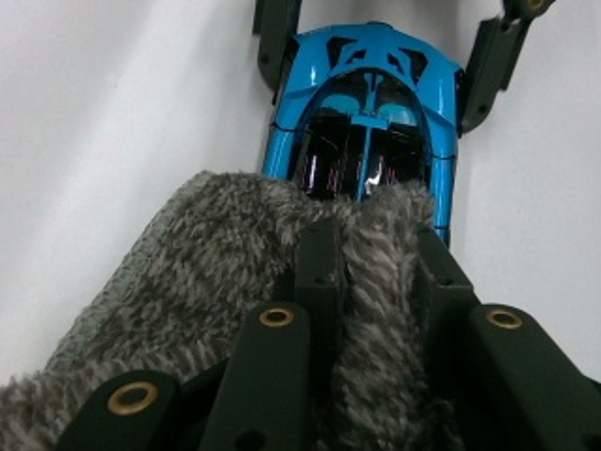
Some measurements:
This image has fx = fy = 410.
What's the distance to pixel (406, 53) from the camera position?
Approx. 15.1 centimeters.
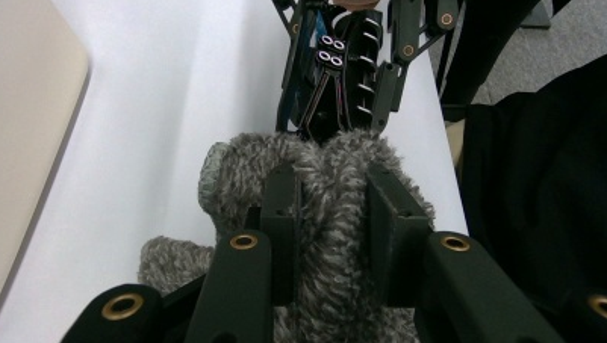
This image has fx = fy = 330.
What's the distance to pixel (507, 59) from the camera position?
Approx. 112.5 centimeters.
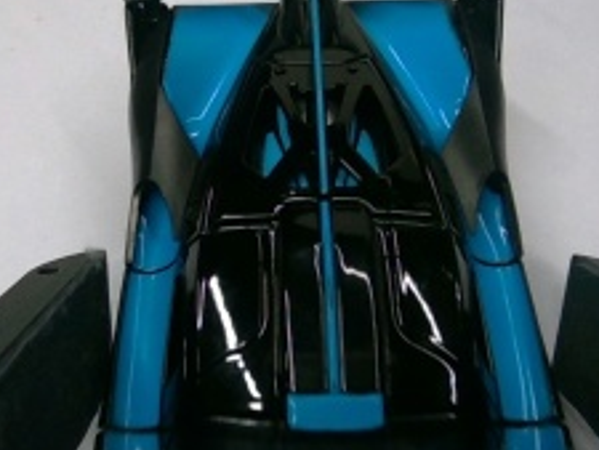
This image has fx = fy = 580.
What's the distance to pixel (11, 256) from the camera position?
Approx. 11.5 centimeters.
